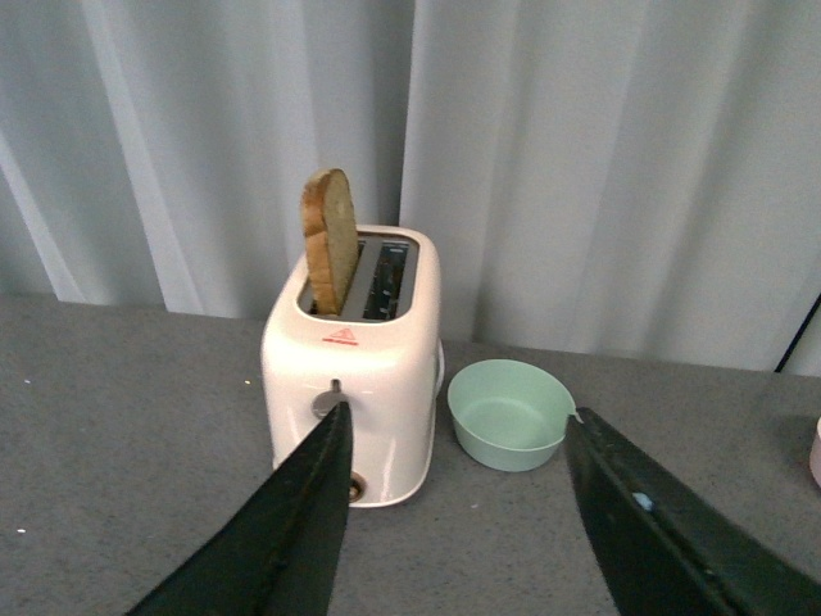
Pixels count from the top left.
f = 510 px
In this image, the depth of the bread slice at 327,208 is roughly 39 cm.
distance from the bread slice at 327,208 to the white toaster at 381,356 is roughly 12 cm
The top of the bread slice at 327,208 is 25 cm above the table.
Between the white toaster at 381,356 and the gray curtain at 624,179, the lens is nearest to the white toaster.
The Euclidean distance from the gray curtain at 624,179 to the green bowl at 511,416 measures 26 cm.
